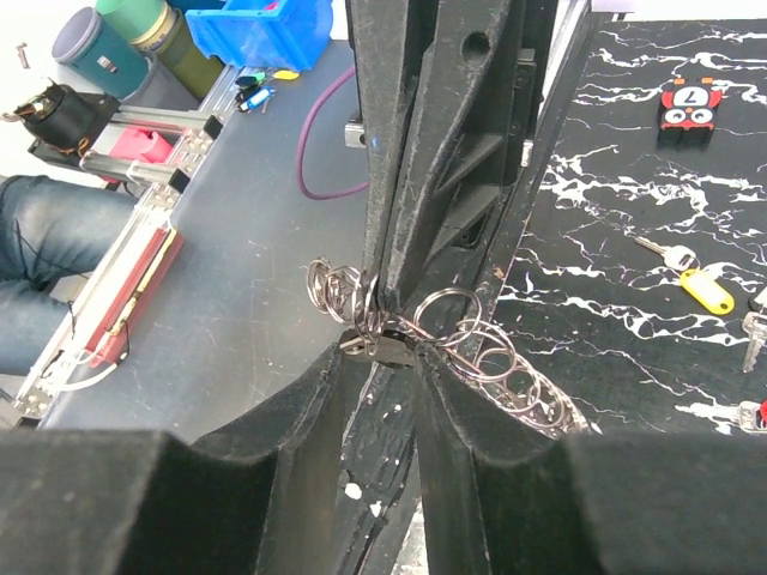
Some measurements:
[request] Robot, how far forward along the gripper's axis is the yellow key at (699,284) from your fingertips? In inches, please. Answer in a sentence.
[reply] Along where the gripper points, the separation between its tips and the yellow key at (699,284) is 7.7 inches.
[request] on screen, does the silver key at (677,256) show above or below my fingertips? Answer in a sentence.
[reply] In the picture, the silver key at (677,256) is above the fingertips.
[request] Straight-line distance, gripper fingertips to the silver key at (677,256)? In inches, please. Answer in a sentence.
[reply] Measured from the fingertips, the silver key at (677,256) is 15.9 inches away.
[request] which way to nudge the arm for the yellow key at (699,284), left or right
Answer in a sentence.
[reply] For alignment with the yellow key at (699,284), the direction of travel is right.
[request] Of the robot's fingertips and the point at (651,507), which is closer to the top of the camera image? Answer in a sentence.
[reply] The robot's fingertips are closer to the top edge than the point at (651,507).
